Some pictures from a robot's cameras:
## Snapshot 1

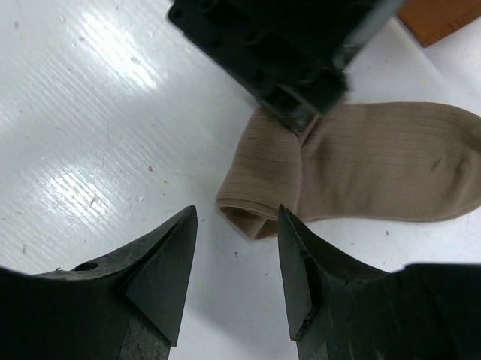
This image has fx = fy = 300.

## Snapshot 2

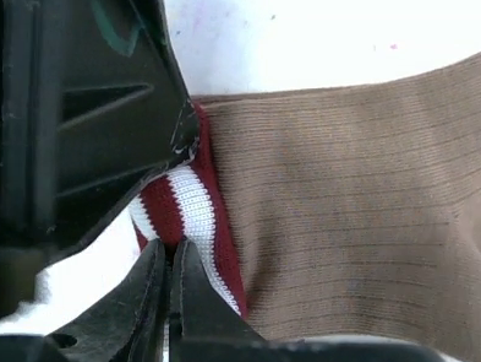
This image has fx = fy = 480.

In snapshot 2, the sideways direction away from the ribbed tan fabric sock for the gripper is left.
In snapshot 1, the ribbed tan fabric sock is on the right.
